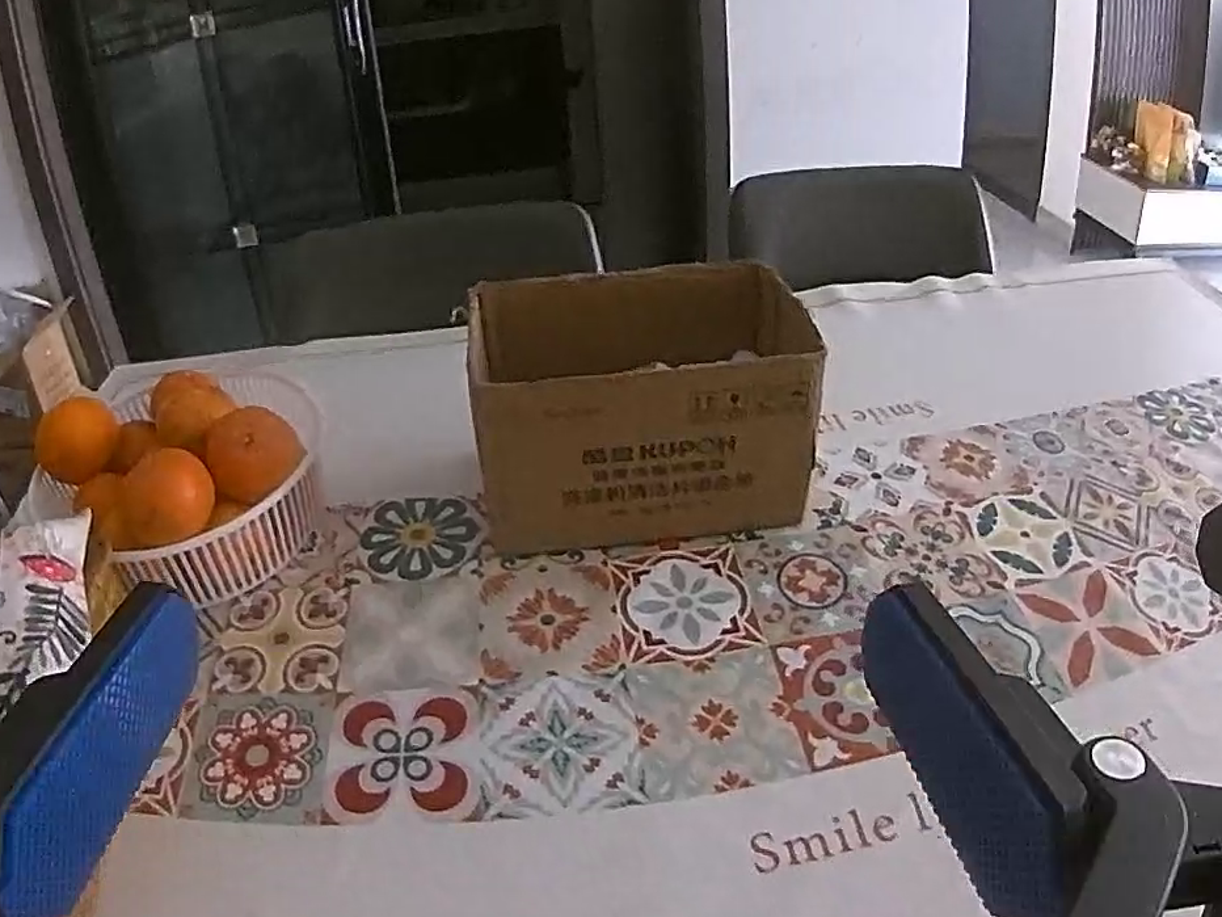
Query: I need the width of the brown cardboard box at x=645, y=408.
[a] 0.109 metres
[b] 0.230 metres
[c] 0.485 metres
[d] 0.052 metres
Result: [b]
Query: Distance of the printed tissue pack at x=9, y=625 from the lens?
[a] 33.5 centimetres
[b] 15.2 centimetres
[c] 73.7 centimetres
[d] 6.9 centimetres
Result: [a]
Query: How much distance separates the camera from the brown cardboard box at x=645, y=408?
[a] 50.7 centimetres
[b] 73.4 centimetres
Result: [a]
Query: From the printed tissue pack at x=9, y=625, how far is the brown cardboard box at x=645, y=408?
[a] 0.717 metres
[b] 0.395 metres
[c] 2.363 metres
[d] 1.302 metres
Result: [b]
